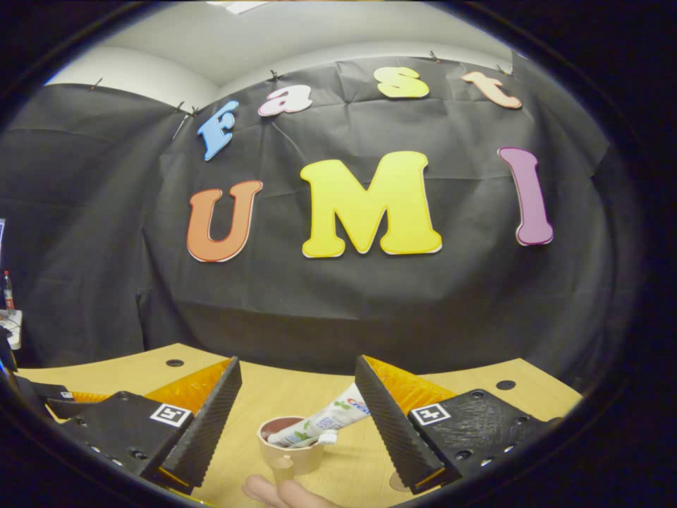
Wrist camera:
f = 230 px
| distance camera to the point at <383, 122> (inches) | 25 |
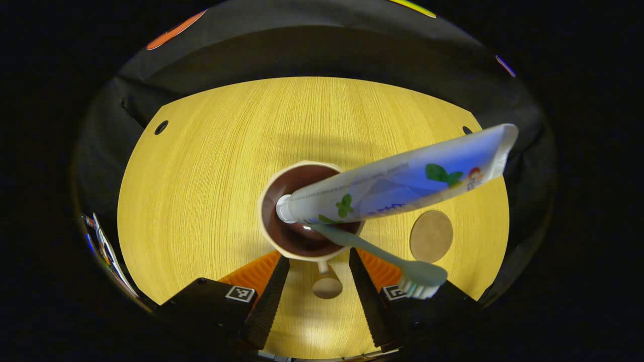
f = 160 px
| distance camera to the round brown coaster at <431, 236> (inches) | 8 |
